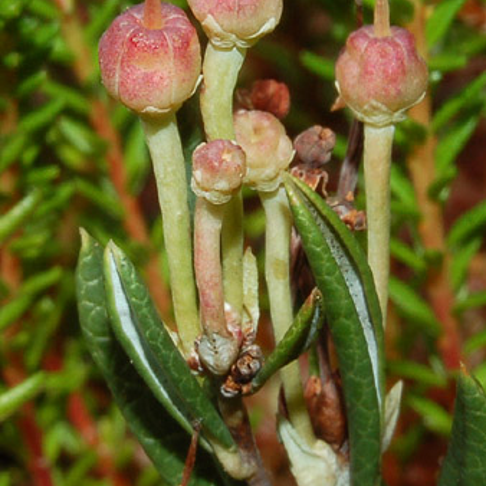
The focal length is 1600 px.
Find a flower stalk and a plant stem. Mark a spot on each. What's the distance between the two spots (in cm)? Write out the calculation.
Flower stalk: pixel (176, 222), depth ≈ 8.2 cm
Plant stem: pixel (223, 127), depth ≈ 8.0 cm
Gap in the image plane ≈ 0.5 cm
Depth gap = 8.2 − 8.0 = 0.2 cm
Straight-line distance = √(gap in the image plane² + depth gap²) = √(0.5² + 0.2²) = 0.5 cm
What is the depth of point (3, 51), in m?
0.11
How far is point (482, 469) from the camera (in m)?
0.09
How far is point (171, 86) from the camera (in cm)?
7.8
